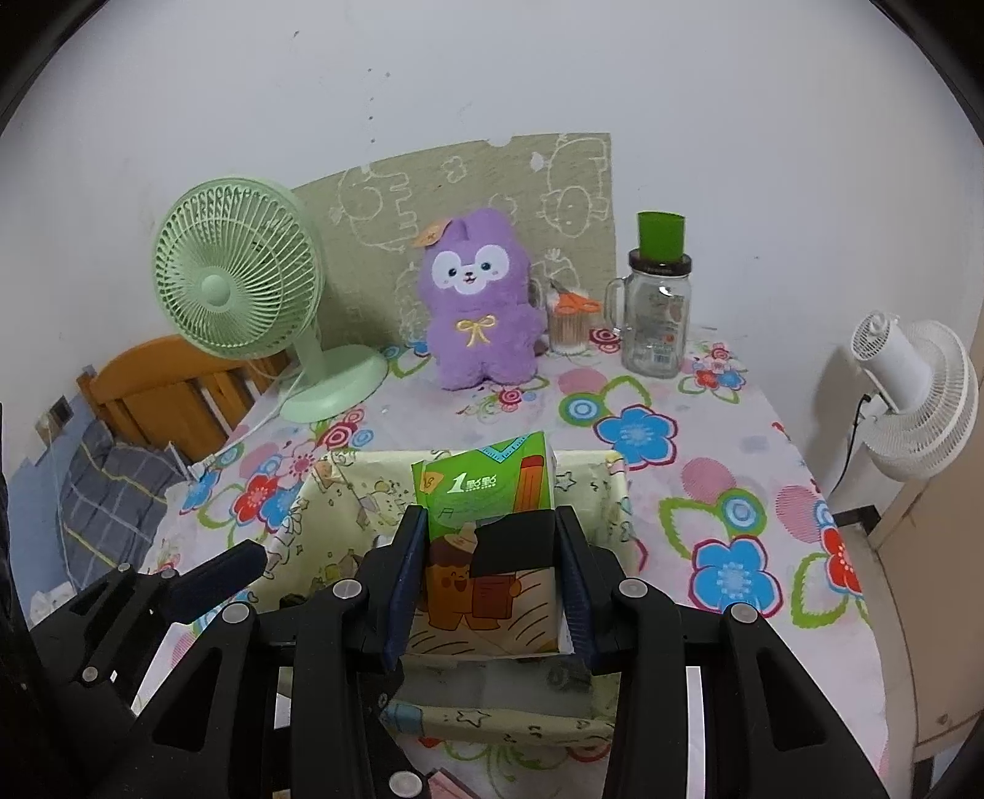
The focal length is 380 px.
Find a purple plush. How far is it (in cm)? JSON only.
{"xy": [473, 287], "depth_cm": 40.3}
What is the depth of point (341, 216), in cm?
45.0
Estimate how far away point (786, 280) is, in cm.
42.3
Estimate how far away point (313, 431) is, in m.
0.430
